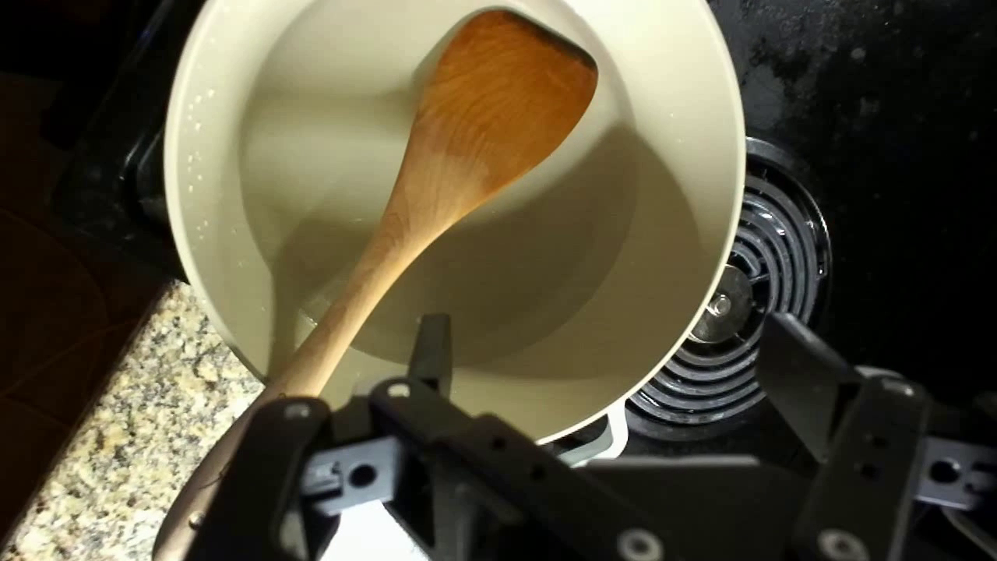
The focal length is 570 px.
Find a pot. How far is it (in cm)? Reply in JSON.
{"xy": [569, 277], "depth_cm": 36.1}
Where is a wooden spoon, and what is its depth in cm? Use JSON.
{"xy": [507, 96], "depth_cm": 31.5}
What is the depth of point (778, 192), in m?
0.417
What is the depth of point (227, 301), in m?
0.234
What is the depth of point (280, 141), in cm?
29.9
